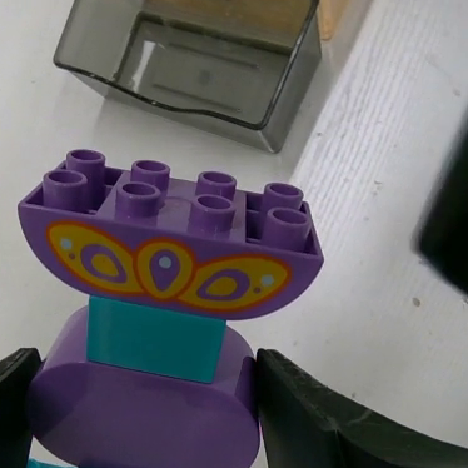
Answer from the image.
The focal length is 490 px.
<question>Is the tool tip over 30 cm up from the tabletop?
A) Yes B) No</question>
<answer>B</answer>
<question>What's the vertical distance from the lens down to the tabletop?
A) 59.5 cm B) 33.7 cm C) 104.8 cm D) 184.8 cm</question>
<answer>B</answer>
